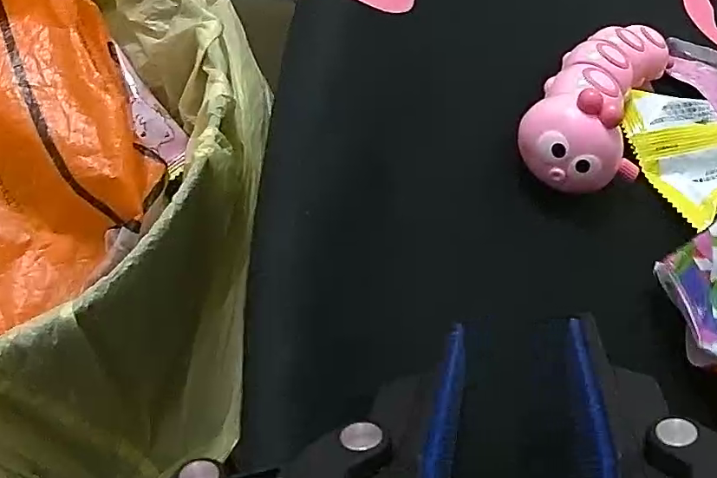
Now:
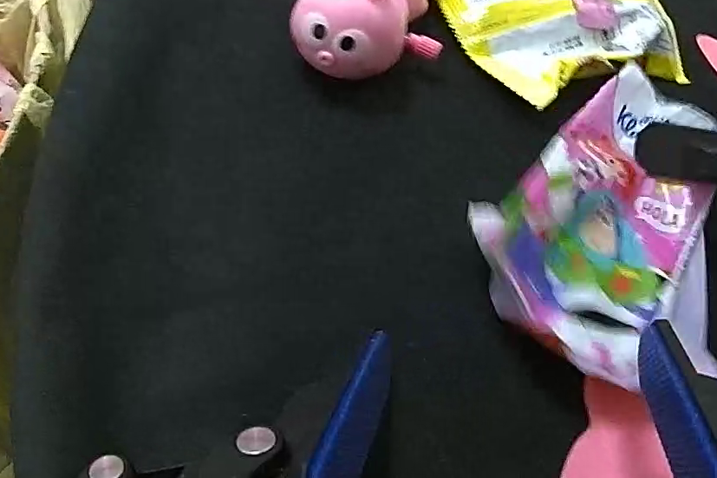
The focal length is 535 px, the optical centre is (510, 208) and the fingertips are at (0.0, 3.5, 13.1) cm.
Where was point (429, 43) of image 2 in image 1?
[631, 167]
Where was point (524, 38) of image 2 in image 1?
[687, 163]
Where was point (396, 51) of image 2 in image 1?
[612, 174]
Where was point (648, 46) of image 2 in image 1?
out of view
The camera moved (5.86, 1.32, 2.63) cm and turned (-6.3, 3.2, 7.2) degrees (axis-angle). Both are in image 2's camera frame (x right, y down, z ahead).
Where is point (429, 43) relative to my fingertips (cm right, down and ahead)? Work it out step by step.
Same point in image 1: (631, 167)
Lens distortion: small
Corrected for the turn = (631, 167) rotated by (6.3, -3.2, -7.2) degrees = (592, 95)
Parallax in x = 592 - 429 = 163 px
Pixels from centre = 592 - 510 = 82 px
Depth = (focal length * move right - pixels from centre * move ahead) / parallax = (535 * 5.86 - 82 * 2.63) / 163 = (3135.1 - 215.66) / 163 = 2919.44 / 163 = 17.9 cm
Right of the camera: about -2.8 cm
Down from the camera: about -5.7 cm
Offset = (right, down, depth) - fingertips = (-2.8, -5.7, 17.9) - (0.0, 3.5, 13.1) = (-2.8, -9.2, 4.8) cm
Between the fingers? no
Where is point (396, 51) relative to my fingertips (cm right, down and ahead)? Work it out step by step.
Same point in image 1: (612, 174)
Lens distortion: small
Corrected for the turn = (612, 174) rotated by (6.3, -3.2, -7.2) degrees = (574, 104)
Parallax in x = 574 - 396 = 178 px
Pixels from centre = 574 - 510 = 64 px
Depth = (focal length * move right - pixels from centre * move ahead) / parallax = (535 * 5.86 - 64 * 2.63) / 178 = (3135.1 - 168.32) / 178 = 2966.78 / 178 = 16.7 cm
Right of the camera: about -3.7 cm
Down from the camera: about -5.1 cm
Offset = (right, down, depth) - fingertips = (-3.7, -5.1, 16.7) - (0.0, 3.5, 13.1) = (-3.7, -8.6, 3.6) cm
Between the fingers? no
